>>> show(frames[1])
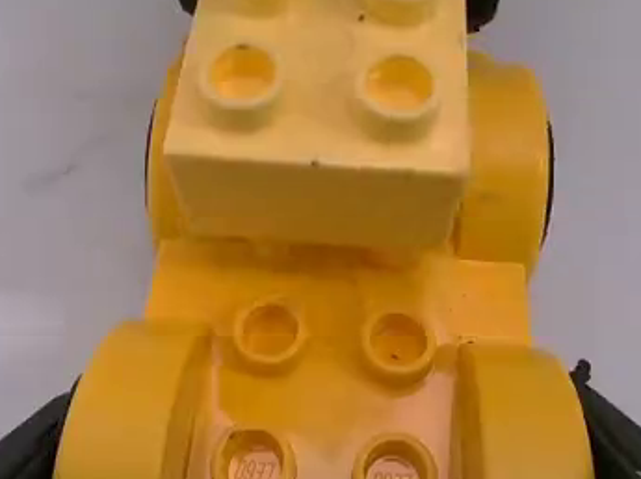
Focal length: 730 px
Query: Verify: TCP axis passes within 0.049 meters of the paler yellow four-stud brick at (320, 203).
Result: Yes.
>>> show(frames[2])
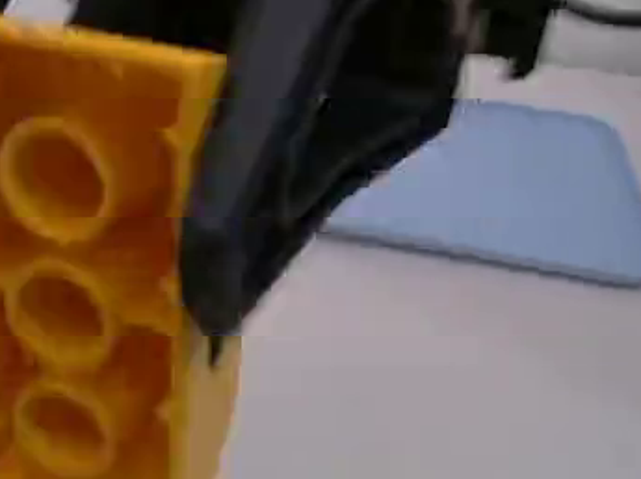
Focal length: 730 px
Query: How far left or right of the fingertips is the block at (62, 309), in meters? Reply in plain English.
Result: 0.031 meters left, more or less.
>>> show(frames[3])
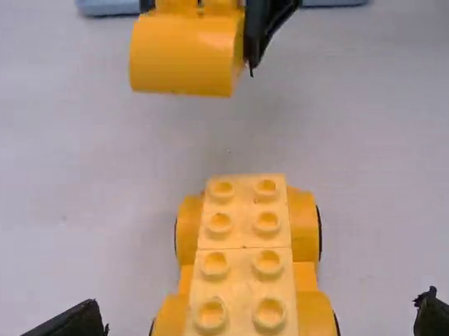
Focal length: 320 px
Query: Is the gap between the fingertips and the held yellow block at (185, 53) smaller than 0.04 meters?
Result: No.
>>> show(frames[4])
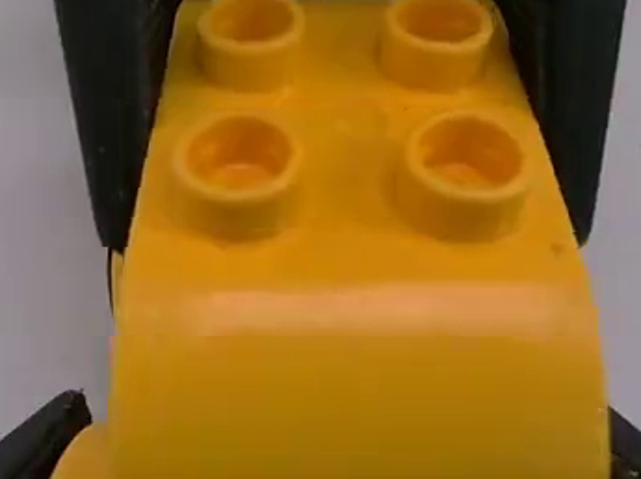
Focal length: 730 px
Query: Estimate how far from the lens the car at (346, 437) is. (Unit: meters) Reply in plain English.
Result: That's 0.049 meters.
